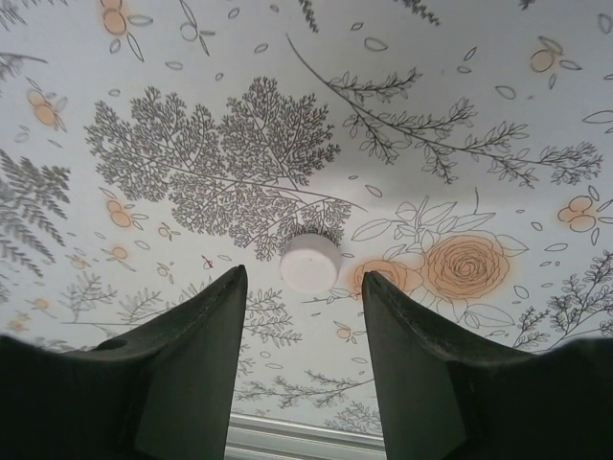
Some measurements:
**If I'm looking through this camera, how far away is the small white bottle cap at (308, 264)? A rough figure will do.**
18 centimetres

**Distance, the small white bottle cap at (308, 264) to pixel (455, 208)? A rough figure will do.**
7 centimetres

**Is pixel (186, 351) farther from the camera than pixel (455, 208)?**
no

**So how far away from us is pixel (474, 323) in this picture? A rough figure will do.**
20 centimetres

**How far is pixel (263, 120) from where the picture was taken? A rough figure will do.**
16 centimetres

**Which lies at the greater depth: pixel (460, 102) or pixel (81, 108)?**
pixel (81, 108)

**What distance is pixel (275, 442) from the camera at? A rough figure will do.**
29 centimetres

